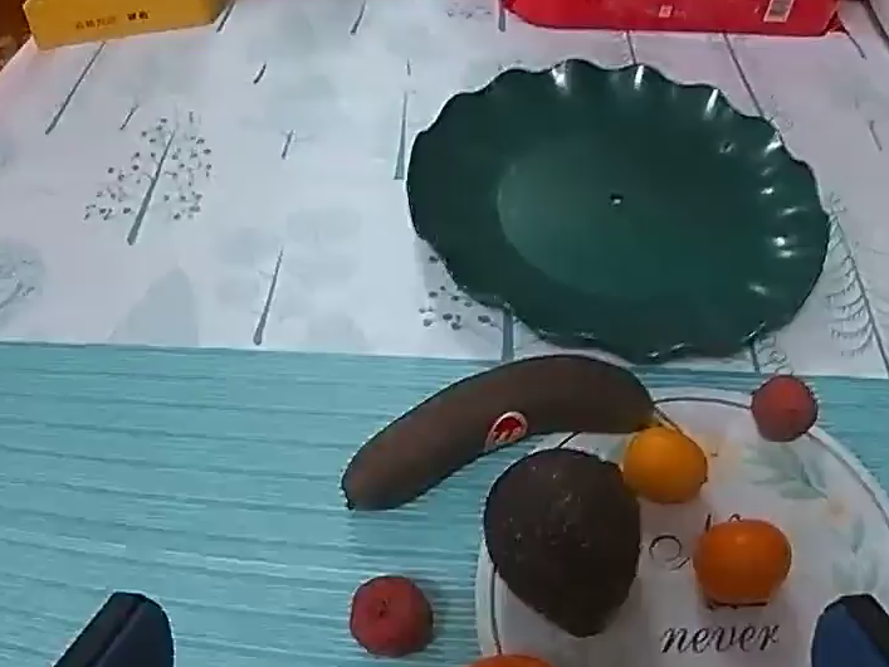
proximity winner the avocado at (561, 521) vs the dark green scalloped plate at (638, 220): avocado
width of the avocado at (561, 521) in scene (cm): 6
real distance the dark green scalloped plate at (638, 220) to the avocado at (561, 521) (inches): 9
